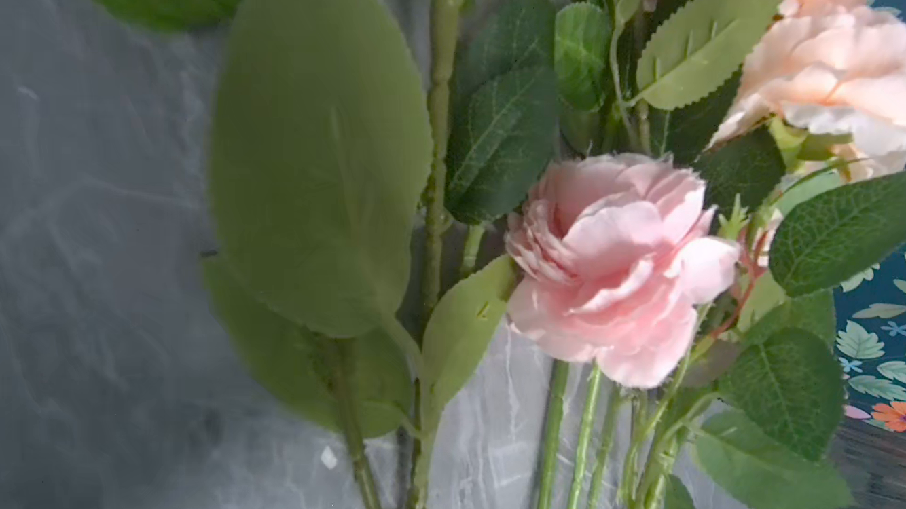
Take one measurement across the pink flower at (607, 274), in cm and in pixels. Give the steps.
Physical size ≈ 6.4 cm
Edge pixels: (552, 356), (680, 169)
Size in the image = √((680 - 552)² + (356 - 169)²) = 227 px
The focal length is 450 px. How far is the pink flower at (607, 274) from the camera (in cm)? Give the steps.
Distance = focal length · physical size / size in the image = 450 · 6.4 / 227 = 12.7 cm
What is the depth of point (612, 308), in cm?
12.6
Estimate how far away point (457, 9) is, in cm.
11.2
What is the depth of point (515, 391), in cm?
16.8
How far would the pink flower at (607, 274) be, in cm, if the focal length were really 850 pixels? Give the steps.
Distance = focal length · physical size / size in the image = 850 · 6.4 / 227 = 24.0 cm
